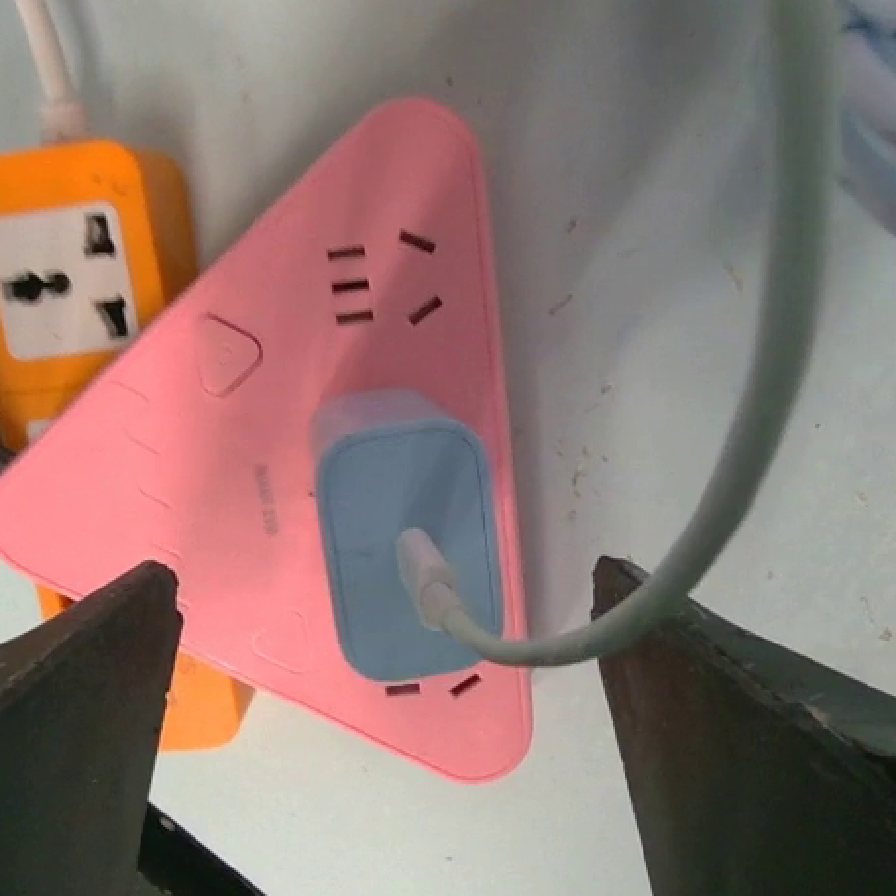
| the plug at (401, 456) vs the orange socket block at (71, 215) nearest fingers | The plug. |
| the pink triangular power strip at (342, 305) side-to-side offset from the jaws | Left: 8 millimeters. |
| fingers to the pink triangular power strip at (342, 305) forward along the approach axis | 50 millimeters. |
